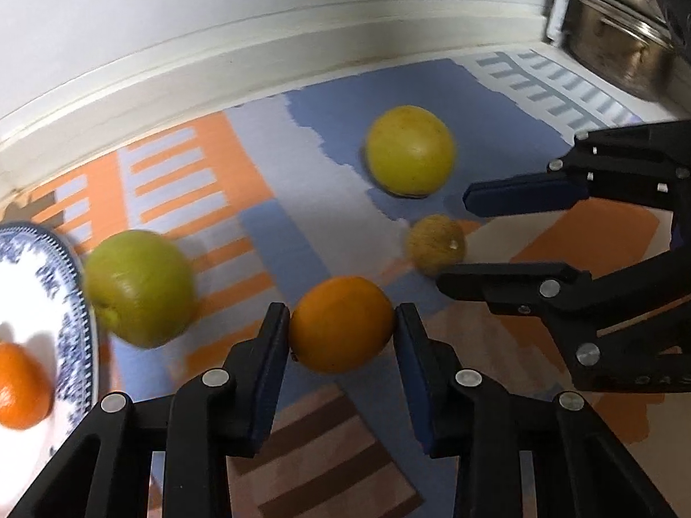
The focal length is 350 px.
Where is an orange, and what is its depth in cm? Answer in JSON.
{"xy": [340, 326], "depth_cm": 10.8}
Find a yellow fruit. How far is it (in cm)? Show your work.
Position in the image: (410, 151)
Opposite edges: (409, 105), (409, 196)
Size in pixels = 196 - 105 = 91 px
Real size ~ 4.8 cm
Distance from the camera = focal length * real size / size in pixels = 350 * 4.8 / 91 = 18.5 cm
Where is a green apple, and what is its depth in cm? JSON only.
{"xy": [140, 290], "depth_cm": 11.1}
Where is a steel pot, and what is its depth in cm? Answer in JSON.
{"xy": [613, 50], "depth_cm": 34.2}
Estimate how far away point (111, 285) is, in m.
0.107
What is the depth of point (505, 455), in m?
0.051
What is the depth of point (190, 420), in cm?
6.1
